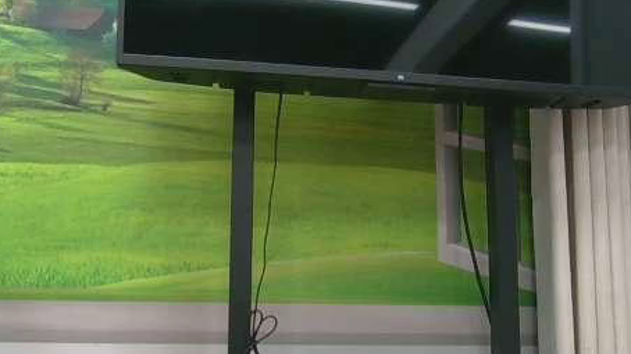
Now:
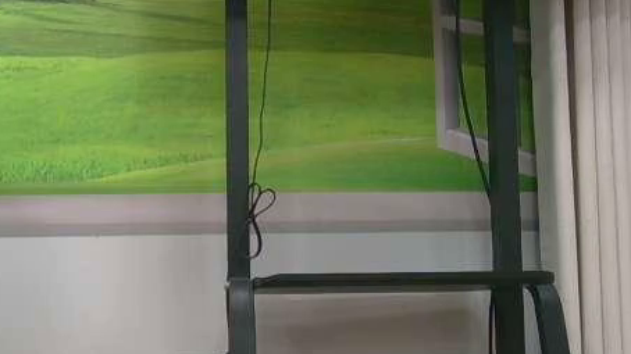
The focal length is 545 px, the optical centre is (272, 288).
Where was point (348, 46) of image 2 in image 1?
[352, 160]
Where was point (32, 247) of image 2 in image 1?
[32, 353]
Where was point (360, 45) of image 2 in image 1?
[364, 158]
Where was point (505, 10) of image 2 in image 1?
[506, 136]
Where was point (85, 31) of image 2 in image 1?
[95, 139]
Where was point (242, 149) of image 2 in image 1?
[245, 270]
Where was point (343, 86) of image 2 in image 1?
[347, 199]
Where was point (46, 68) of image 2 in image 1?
[55, 175]
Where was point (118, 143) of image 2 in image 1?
[122, 251]
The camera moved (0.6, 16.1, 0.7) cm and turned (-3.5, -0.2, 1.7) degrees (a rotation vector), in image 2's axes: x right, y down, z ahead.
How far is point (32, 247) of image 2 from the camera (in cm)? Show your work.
In image 1: (32, 353)
Lens distortion: small
Without the rotation = (32, 353) rotated by (3.5, 0.2, -1.7) degrees = (37, 326)
Shift in y = 326 − 247 = 79 px
Pixels from centre = 326 − 288 = 38 px
Depth = (focal length × move down − pixels from centre × move ahead) ÷ shift = (545 × 16.1 − 38 × 0.7) ÷ 79 = (8774.5 − 26.6) ÷ 79 = 8747.9 ÷ 79 = 110.7 cm
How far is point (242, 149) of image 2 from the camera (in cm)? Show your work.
In image 1: (245, 270)
Lens distortion: small
Without the rotation = (245, 270) rotated by (3.5, 0.2, -1.7) degrees = (246, 237)
Shift in y = 237 − 149 = 88 px
Pixels from centre = 237 − 288 = -51 px
Depth = (focal length × move down − pixels from centre × move ahead) ÷ shift = (545 × 16.1 − (-51) × 0.7) ÷ 88 = (8774.5 − (-35.7)) ÷ 88 = 8810.2 ÷ 88 = 100.1 cm
